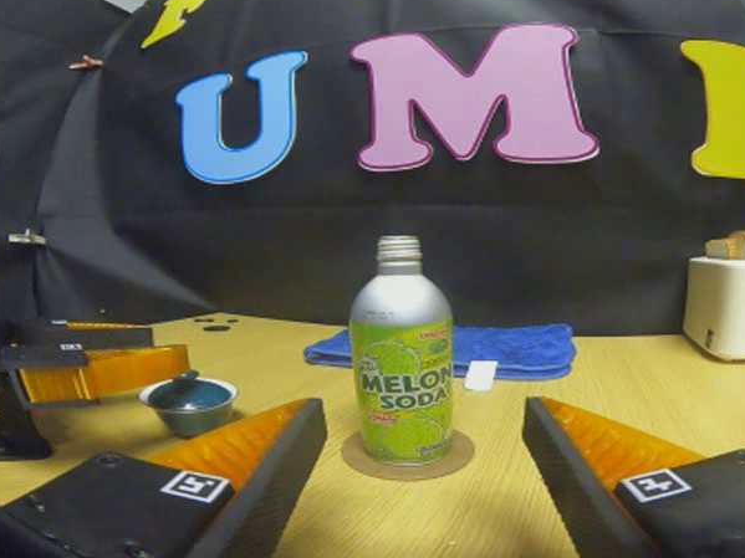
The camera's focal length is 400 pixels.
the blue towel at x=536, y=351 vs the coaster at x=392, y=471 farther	blue towel
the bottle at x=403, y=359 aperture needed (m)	0.057
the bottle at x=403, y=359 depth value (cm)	21.2
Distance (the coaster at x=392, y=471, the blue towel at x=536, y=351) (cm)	25.4
